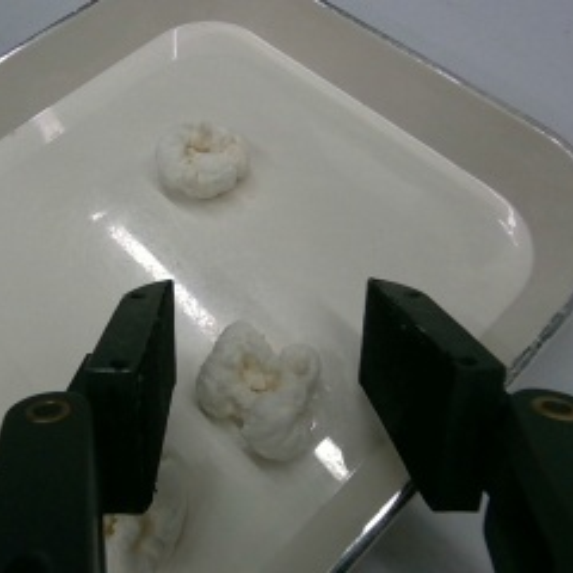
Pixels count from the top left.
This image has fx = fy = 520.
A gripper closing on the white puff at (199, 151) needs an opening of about 2.3 cm.
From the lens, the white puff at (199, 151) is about 13.2 cm away.
